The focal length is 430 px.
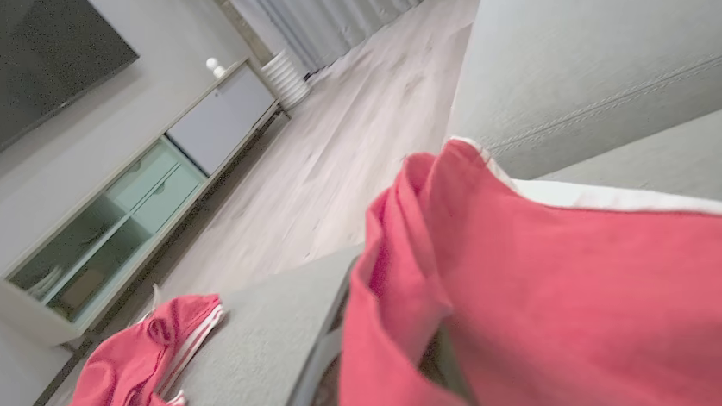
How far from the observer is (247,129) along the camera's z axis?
270.6 cm

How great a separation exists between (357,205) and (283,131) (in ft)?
5.628

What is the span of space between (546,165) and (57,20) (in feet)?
8.889

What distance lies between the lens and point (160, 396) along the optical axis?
1.196 ft

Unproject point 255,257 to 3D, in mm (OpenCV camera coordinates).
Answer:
(-388, 202, 1577)

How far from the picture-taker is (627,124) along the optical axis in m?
0.373

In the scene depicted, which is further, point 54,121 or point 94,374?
point 54,121

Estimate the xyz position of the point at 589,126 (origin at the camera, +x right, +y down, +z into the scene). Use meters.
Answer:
(0.212, -0.071, 0.390)

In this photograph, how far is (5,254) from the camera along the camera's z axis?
1833 millimetres

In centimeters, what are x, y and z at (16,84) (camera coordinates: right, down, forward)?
(-158.8, -54.5, 202.1)

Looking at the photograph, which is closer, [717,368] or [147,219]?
[717,368]

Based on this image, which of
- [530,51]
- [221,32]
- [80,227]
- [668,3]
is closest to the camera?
[668,3]

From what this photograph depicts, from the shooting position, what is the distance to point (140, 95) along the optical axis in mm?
2597

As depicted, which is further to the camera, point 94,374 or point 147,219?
point 147,219

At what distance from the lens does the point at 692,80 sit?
34.3 cm

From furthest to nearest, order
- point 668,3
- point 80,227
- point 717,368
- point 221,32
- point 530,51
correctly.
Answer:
point 221,32 → point 80,227 → point 530,51 → point 668,3 → point 717,368

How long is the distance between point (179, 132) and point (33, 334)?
3.782 ft

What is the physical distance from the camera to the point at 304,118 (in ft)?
9.291

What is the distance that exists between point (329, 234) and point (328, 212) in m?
0.148

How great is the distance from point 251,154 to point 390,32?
1350 mm

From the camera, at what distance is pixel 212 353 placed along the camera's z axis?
39.2 centimetres

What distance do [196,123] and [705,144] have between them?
247.8 cm

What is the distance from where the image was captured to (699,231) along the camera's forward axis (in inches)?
6.43
